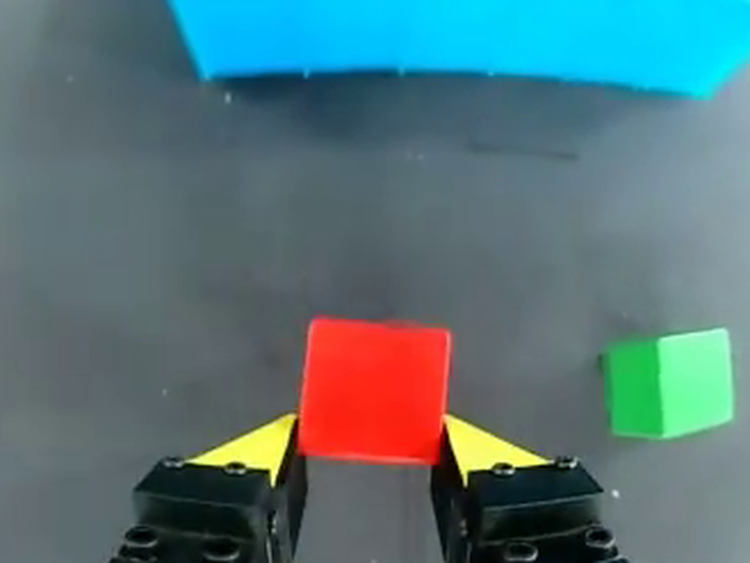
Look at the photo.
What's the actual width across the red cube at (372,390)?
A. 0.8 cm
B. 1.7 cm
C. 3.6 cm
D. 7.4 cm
C. 3.6 cm

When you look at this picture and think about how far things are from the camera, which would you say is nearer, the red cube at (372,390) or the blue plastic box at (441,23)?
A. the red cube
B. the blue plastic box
A. the red cube

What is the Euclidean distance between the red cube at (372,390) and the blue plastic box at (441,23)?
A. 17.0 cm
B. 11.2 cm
B. 11.2 cm

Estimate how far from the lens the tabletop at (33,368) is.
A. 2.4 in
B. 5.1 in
B. 5.1 in

